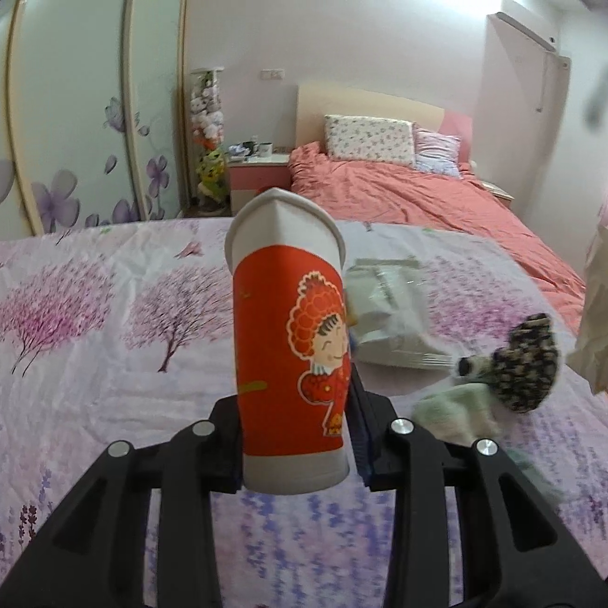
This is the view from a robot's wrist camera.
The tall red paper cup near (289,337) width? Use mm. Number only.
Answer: 32
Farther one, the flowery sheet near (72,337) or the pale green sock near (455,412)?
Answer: flowery sheet
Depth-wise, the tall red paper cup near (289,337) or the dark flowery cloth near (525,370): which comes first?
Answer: tall red paper cup
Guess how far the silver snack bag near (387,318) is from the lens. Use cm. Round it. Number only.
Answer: 22
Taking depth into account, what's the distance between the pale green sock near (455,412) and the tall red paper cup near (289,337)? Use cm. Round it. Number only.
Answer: 17
